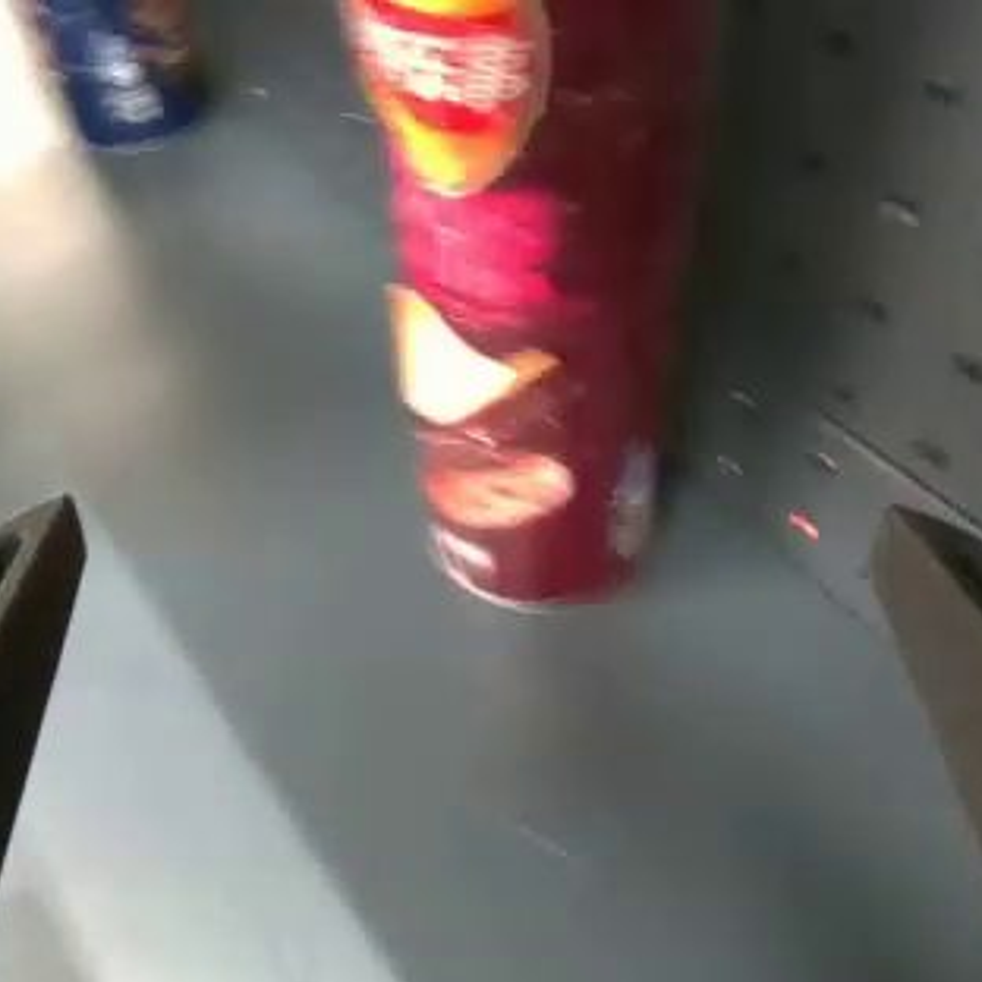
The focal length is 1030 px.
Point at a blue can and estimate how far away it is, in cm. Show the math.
Pixel: (124, 51)
Endpoints: (58, 73), (199, 73)
Span in pixels = 199 − 58 = 141 px
True span ≈ 6.2 cm
Depth = focal length × true span ÷ span in pixels = 1030 × 6.2 ÷ 141 = 45.3 cm
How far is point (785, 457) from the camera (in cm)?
27.7
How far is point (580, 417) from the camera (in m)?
0.23
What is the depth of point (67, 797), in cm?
28.8
